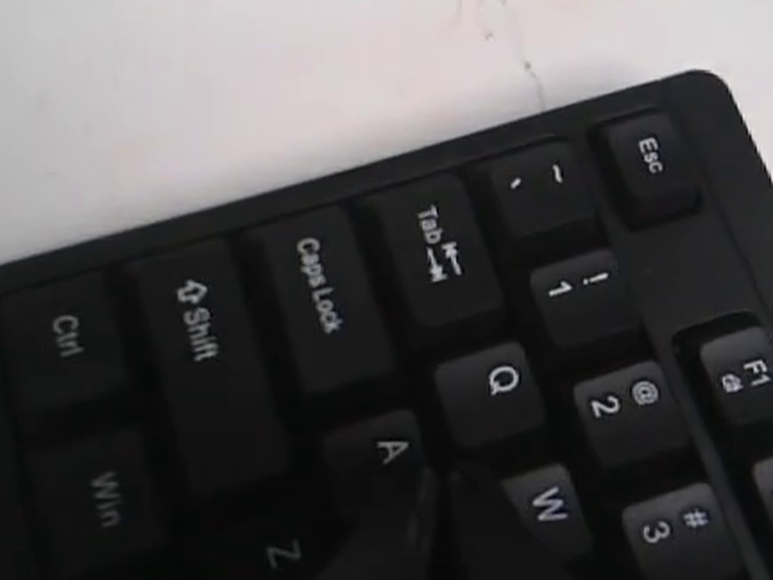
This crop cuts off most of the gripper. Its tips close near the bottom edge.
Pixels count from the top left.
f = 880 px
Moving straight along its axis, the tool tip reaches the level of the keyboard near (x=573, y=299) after 2.5 centimetres.
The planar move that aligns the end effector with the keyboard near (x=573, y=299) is 2.1 centimetres right and 3.1 centimetres up.
